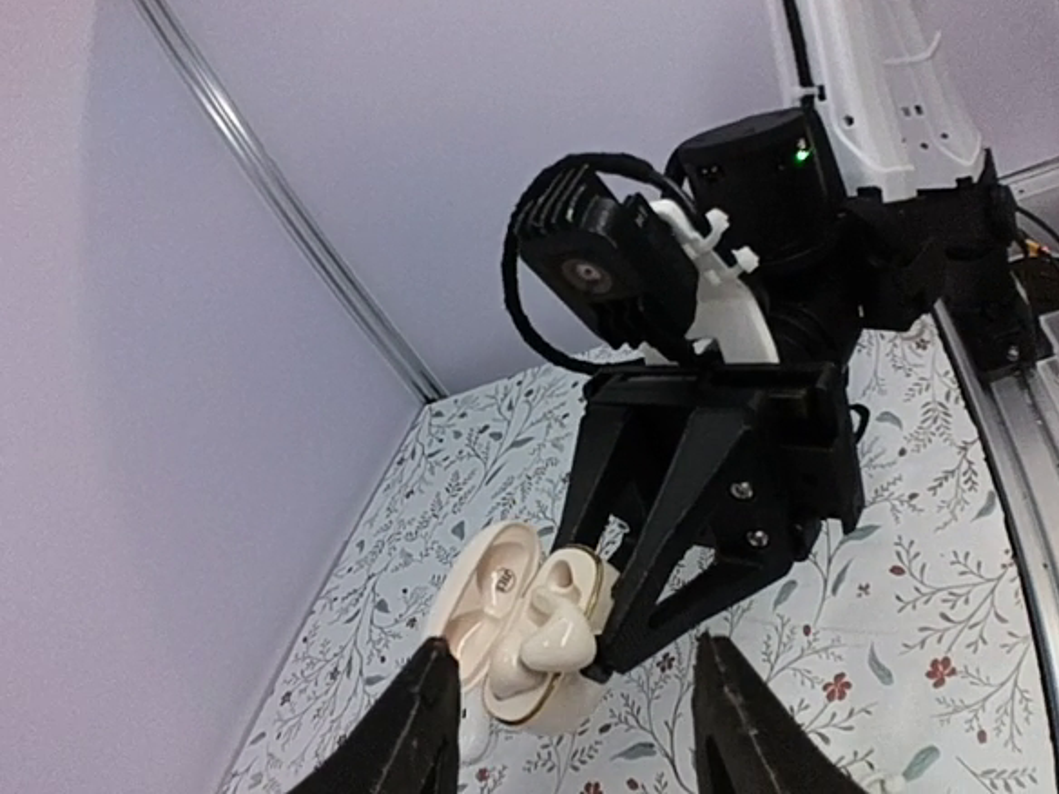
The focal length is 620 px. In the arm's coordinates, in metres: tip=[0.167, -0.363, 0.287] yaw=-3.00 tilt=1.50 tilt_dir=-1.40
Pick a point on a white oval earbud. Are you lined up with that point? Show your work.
White oval earbud: pixel (563, 648)
Going straight down, the gripper lands: below the picture
Error right in the picture ≈ -0.019 m
Error up in the picture ≈ 0.026 m
Picture right, in the arm's axes = (cos(yaw), sin(yaw)) = (cos(-3.00), sin(-3.00)) = (-0.990, -0.141)
Picture up, in the arm's axes = (-sin(yaw), cos(yaw)) = (0.141, -0.990)
Move = error right · picture right + error up · picture up = -0.019 · (-0.990, -0.141) + 0.026 · (0.141, -0.990) = (0.022, -0.023) m
Target = tip + move = (0.167, -0.363) + (0.022, -0.023) = (0.189, -0.386) m
Distance to move = √(0.022² + (-0.023)²) = 0.032 m
Lined up (within 0.02 m)? 0.032 ≥ 0.02, so no
